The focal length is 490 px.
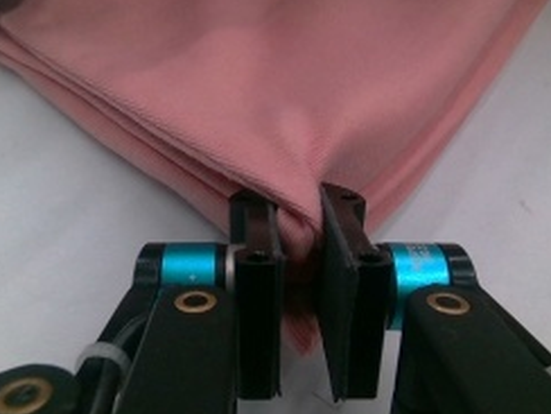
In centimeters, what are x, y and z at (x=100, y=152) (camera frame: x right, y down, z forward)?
(-4.9, -1.5, 13.5)

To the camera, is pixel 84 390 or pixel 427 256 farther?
pixel 427 256

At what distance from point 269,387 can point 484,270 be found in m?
0.070

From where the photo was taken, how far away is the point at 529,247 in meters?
0.129

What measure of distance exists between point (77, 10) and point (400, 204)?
110mm

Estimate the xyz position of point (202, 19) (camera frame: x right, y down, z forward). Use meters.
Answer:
(-0.022, -0.055, 0.144)

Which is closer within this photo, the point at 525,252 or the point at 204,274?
the point at 204,274

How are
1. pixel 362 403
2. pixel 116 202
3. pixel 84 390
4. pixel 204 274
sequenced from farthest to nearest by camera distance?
pixel 116 202 → pixel 362 403 → pixel 204 274 → pixel 84 390

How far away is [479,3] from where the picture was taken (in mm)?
152

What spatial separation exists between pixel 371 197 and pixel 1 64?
123 millimetres

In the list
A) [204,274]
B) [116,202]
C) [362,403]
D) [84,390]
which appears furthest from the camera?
[116,202]

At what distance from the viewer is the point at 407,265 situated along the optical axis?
81 millimetres

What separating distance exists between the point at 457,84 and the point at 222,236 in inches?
3.17

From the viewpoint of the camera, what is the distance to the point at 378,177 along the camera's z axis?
0.120 meters

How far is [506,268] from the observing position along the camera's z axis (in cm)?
12.5

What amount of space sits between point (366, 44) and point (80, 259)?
3.68 inches

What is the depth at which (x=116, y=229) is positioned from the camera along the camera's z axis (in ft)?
0.403

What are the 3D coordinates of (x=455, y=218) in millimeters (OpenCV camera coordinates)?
(47, 3, 132)

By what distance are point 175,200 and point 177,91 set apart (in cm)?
2.7

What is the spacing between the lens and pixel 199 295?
2.79 inches

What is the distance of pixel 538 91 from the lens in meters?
0.161

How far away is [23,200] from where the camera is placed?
0.126 metres

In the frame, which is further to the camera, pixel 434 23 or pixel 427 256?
pixel 434 23
